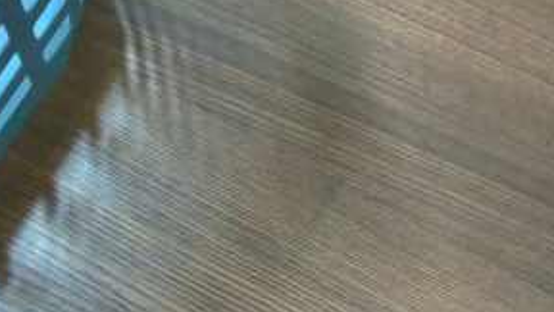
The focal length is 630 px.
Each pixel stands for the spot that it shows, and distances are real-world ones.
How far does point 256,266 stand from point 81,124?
10.9cm

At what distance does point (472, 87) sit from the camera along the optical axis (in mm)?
332

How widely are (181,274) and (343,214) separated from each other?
0.266 ft

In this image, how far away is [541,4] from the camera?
13.87 inches

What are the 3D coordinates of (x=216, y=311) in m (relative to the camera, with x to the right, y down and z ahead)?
(-0.027, 0.069, 0.287)

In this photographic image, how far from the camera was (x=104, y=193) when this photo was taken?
29.9 cm

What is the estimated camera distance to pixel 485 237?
0.31 metres

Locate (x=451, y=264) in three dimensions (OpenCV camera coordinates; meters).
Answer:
(0.085, 0.053, 0.303)

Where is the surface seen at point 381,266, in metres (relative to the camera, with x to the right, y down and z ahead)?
(0.051, 0.053, 0.300)

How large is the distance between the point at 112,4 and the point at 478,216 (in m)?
0.22

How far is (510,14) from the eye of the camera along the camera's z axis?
348mm

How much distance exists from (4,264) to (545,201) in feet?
0.86

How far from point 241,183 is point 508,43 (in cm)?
17.1

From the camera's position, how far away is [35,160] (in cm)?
30.1

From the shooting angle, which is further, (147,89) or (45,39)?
(147,89)

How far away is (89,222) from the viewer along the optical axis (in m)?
0.29

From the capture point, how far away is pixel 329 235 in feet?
0.99

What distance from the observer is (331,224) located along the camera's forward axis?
11.95 inches

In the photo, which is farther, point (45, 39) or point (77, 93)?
point (77, 93)

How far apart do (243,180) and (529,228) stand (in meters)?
0.15
